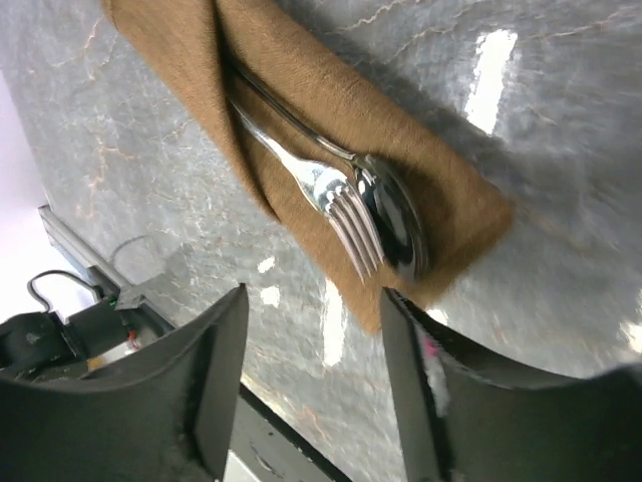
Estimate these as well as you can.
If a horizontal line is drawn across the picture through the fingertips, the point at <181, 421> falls below it.
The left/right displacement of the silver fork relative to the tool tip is 0.5 centimetres right.
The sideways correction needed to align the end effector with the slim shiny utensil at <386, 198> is 2.5 centimetres right.
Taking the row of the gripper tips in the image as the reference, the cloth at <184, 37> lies above it.
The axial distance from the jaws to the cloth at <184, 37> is 11.2 centimetres.
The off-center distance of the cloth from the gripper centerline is 6.1 centimetres left.
